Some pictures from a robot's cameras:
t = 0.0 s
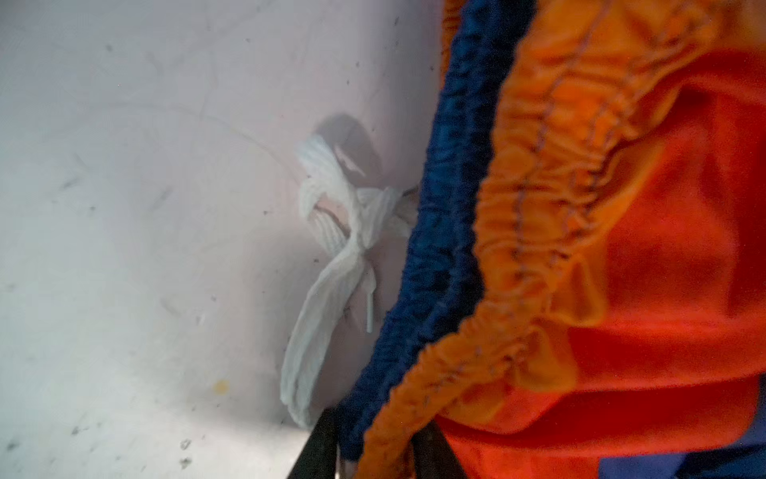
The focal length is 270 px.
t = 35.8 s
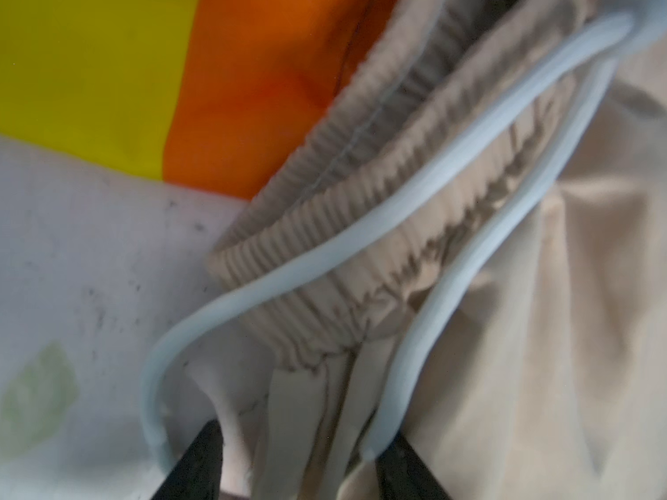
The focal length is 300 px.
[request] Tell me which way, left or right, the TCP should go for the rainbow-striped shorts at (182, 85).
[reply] left
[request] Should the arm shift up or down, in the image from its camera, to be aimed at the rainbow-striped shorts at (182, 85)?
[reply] up
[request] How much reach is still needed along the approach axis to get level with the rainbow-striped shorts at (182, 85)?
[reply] 0.012 meters
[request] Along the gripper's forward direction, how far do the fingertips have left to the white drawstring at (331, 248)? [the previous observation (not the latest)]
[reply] 0.015 meters
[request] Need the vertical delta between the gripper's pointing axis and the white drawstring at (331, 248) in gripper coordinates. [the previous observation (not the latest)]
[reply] up: 0.052 meters
